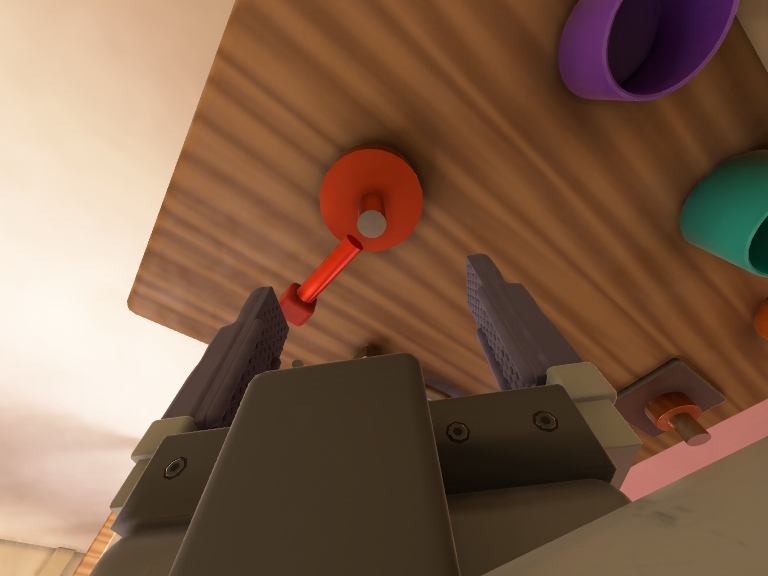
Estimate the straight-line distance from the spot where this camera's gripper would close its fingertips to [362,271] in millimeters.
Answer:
98

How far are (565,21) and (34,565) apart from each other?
386.9 cm

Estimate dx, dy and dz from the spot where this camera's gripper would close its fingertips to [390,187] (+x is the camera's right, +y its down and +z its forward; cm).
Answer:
(1.0, -6.6, 3.6)

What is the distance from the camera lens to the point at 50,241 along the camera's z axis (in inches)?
41.00

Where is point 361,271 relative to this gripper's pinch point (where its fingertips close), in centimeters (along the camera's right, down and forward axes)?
(-1.2, -1.7, 9.5)

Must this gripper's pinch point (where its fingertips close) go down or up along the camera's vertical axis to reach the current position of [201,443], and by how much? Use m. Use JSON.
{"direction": "down", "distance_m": 0.033}

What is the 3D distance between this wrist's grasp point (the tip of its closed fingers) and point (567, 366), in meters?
0.094

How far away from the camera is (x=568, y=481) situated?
55 mm

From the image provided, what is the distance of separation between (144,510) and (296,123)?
199 mm

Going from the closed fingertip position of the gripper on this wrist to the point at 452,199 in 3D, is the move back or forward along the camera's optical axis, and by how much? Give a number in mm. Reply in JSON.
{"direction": "forward", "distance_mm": 66}

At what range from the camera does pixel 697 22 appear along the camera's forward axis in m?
0.154

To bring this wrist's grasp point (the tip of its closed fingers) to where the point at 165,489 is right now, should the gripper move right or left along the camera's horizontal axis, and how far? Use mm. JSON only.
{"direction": "left", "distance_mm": 39}

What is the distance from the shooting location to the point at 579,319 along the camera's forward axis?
0.289 m

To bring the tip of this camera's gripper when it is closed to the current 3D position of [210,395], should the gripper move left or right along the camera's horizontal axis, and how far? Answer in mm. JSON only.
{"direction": "left", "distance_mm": 48}

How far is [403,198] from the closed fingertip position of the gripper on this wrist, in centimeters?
7.4

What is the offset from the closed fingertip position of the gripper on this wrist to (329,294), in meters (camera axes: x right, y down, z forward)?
(-0.040, 0.002, 0.106)

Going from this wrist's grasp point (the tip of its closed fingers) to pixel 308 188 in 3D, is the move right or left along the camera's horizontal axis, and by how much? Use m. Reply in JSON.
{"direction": "left", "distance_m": 0.047}

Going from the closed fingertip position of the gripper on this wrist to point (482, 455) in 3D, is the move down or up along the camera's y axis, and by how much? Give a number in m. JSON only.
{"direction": "down", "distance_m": 0.029}

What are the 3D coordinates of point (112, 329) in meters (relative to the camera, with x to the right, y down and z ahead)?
(-1.085, 0.166, 1.245)

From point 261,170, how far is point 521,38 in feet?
0.575
